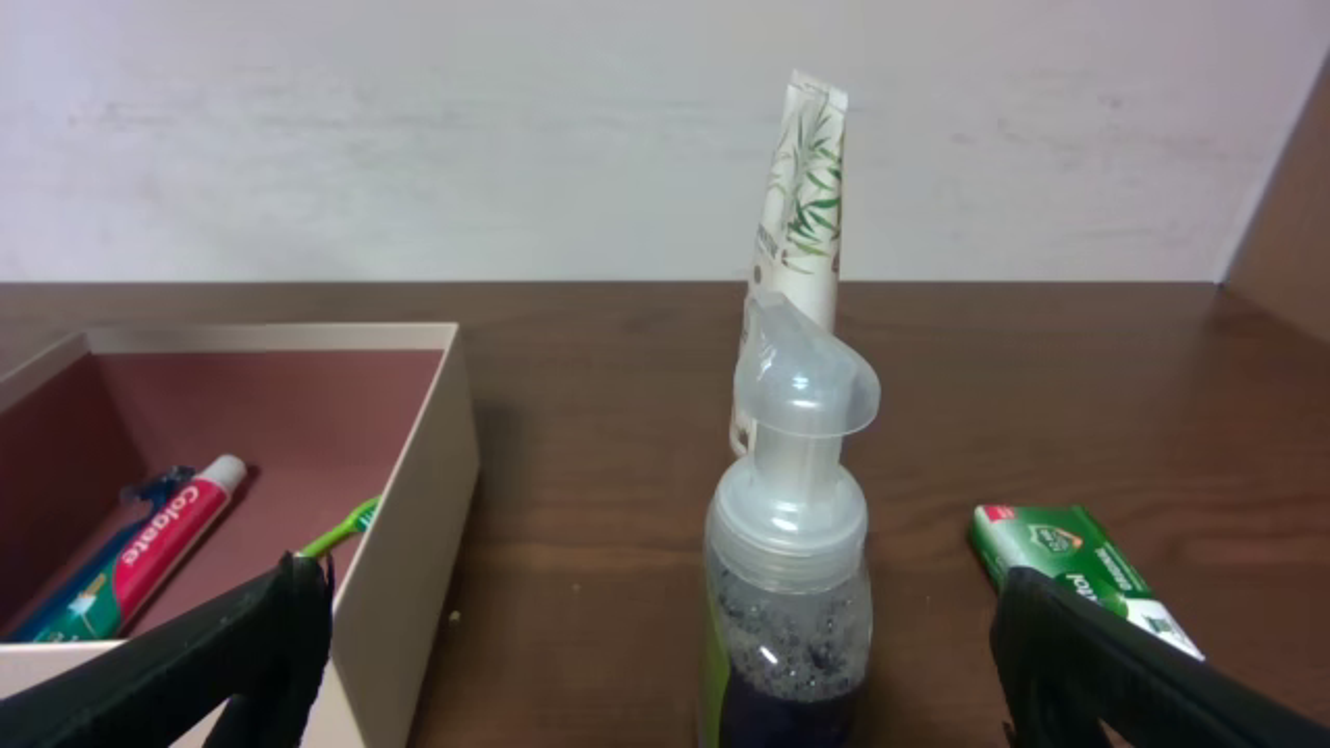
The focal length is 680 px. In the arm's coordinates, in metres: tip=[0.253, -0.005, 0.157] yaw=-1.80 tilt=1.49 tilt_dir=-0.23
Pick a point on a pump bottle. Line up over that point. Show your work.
Pump bottle: at (790, 562)
Spot straight below the gripper: below the image
Offset right in the image ≈ 0.029 m
Offset up in the image ≈ 0.054 m
Image right, in the arm's axes = (cos(yaw), sin(yaw)) = (cos(-1.80), sin(-1.80)) = (-0.227, -0.974)
Image up, in the arm's axes = (-sin(yaw), cos(yaw)) = (0.974, -0.227)
Move = offset right × image right + offset up × image up = 0.029 × (-0.227, -0.974) + 0.054 × (0.974, -0.227) = (0.046, -0.041) m
Goal = tip + move = (0.253, -0.005) + (0.046, -0.041) = (0.299, -0.046) m
Distance to move = √(0.046² + (-0.041)²) = 0.062 m
Lined up already (within 0.02 m)? 0.062 ≥ 0.02, so no
